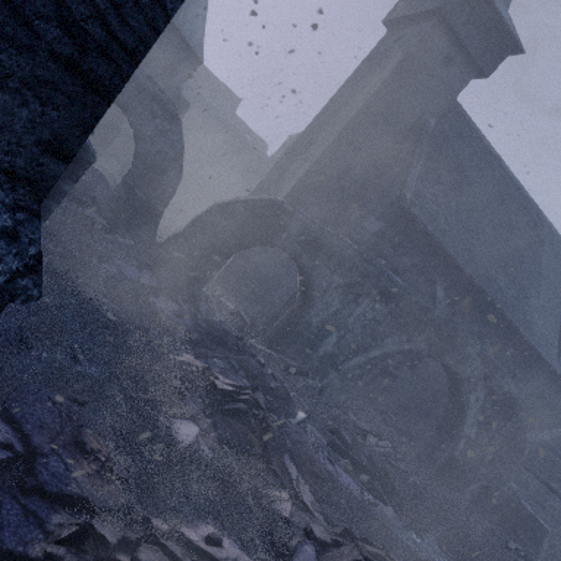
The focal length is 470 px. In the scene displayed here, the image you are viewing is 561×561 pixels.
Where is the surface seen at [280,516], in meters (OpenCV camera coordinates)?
(-0.04, 2.95, 5.99)

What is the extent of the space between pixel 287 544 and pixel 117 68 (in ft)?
18.0

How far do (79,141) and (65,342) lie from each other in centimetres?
462

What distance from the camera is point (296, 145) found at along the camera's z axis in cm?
2185

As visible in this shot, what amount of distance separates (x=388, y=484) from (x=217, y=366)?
5.72 meters

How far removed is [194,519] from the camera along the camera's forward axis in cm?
474

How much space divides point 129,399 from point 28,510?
2.60 metres

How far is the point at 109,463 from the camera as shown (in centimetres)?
434

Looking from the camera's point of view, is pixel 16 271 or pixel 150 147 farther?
pixel 150 147

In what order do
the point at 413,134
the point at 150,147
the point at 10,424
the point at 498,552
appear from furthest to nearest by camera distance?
the point at 413,134, the point at 498,552, the point at 150,147, the point at 10,424

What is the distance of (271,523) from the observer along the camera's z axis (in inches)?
228

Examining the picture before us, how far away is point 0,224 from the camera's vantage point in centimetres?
146

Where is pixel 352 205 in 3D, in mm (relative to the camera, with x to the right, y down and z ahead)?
(2846, -3156, 20367)

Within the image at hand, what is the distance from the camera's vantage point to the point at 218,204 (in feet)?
42.0

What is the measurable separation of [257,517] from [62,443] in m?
2.91

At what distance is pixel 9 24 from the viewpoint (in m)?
1.15

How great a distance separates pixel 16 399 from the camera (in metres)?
3.68

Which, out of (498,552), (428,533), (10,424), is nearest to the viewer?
(10,424)

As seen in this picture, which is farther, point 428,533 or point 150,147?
point 150,147

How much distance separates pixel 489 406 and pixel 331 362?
632 centimetres

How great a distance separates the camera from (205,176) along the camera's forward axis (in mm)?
38774

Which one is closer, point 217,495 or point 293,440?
point 217,495

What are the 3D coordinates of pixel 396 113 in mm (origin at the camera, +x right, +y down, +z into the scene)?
(4565, -6872, 20141)
